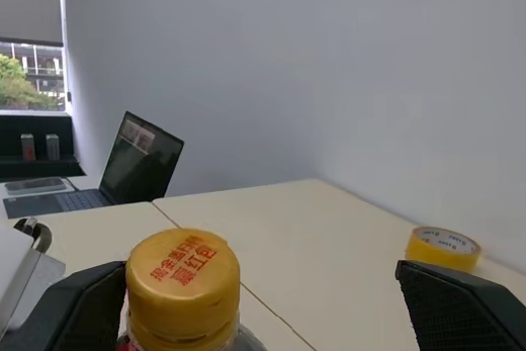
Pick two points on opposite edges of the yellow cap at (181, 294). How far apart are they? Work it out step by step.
True size ~ 2.4 cm
Edge pixels: (128, 294), (239, 294)
Apparent size = 239 - 128 = 111 px
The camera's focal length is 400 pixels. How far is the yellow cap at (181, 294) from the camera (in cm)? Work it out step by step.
Distance = focal length * true size / apparent size = 400 * 2.4 / 111 = 8.6 cm
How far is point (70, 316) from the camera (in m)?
0.069
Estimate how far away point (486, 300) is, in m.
0.072
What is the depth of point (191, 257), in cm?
9.1
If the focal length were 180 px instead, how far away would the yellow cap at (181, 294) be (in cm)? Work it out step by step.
Distance = focal length * true size / apparent size = 180 * 2.4 / 111 = 3.9 cm
